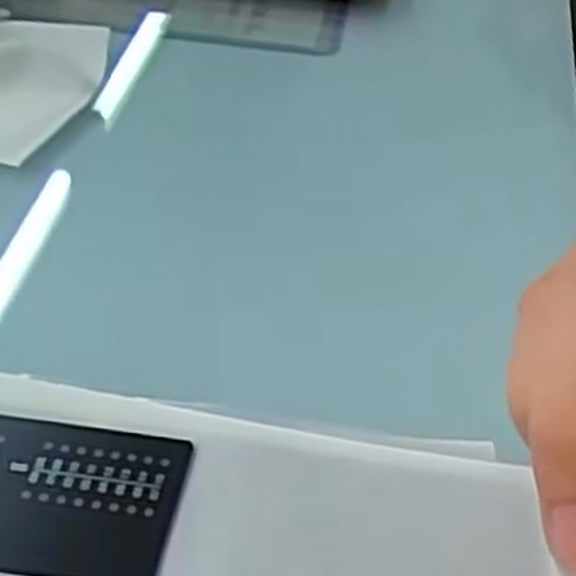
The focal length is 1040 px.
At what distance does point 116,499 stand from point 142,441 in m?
0.015

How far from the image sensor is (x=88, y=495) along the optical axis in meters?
0.215

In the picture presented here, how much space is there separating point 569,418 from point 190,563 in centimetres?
8.2

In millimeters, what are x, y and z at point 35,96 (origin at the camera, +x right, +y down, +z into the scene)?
(-84, -64, 351)

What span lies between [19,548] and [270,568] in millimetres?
48

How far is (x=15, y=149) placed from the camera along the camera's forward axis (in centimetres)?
33.5

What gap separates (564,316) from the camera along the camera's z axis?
0.163 meters

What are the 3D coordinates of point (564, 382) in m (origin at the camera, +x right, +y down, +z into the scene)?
(0.043, 0.015, 0.160)

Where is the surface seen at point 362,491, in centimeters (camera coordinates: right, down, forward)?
(1.6, 4.2, 21.7)

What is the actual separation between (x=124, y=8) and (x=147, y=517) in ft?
0.913

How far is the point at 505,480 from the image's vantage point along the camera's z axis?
0.718ft

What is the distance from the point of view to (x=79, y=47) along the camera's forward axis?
0.372m

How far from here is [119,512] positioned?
212 mm

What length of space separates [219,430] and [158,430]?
0.013 metres

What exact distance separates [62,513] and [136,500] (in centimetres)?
1.4

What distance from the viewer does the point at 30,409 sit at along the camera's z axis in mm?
230

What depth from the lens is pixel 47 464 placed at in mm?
219

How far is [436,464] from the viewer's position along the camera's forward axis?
0.222 metres
